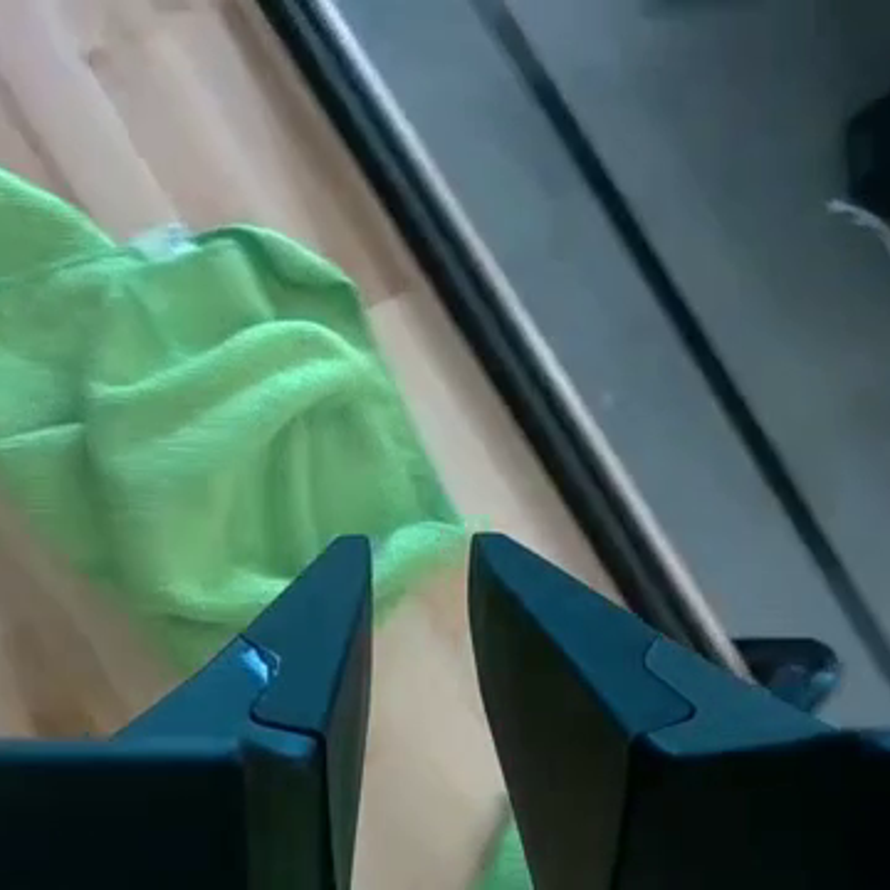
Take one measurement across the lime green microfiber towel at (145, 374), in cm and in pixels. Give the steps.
True size ≈ 15.6 cm
Edges: (9, 496), (293, 243)
Apparent size = √((293 − 9)² + (496 − 243)²) = 380 px
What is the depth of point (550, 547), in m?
0.382
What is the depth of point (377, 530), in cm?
34.7
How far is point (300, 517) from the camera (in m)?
0.315
